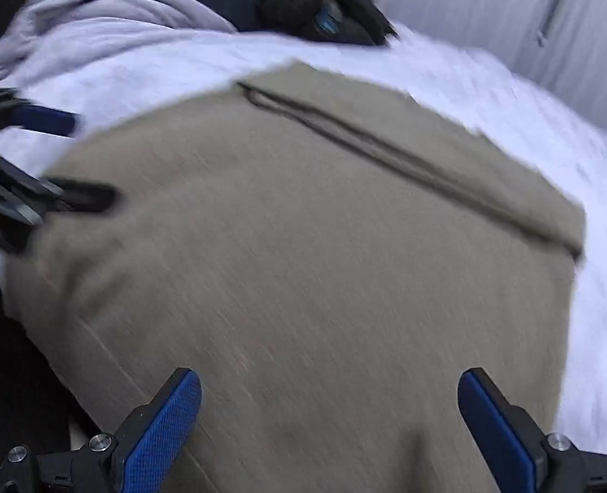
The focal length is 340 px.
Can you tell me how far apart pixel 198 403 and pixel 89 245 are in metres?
0.120

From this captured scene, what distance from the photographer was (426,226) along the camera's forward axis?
0.218 metres

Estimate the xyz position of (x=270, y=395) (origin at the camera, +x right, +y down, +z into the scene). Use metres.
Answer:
(-0.014, 0.060, 0.126)

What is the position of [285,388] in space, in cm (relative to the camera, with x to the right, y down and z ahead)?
(-0.8, 5.8, 12.8)

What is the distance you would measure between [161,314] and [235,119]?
0.220m

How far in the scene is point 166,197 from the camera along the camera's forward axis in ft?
0.664

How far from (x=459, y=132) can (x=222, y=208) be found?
1.175 feet

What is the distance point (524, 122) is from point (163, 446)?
29.83 inches

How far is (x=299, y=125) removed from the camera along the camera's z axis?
0.313m

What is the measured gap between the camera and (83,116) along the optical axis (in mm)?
289

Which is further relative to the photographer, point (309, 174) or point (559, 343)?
point (309, 174)

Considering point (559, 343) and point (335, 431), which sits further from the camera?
point (559, 343)

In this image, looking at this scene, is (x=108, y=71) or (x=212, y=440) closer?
(x=212, y=440)

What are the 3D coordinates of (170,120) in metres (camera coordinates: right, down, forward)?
(-0.126, -0.121, 0.286)

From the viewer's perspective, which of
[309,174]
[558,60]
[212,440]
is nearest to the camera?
[212,440]

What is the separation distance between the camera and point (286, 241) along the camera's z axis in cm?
18.6

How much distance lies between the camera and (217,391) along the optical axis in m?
0.125

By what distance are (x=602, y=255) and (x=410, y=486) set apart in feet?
1.102

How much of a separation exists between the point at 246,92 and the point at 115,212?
0.244 m

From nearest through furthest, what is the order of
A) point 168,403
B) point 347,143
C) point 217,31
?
point 168,403
point 347,143
point 217,31

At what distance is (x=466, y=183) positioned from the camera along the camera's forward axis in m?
0.263

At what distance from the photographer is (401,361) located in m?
0.141

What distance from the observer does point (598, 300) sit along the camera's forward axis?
0.194 metres
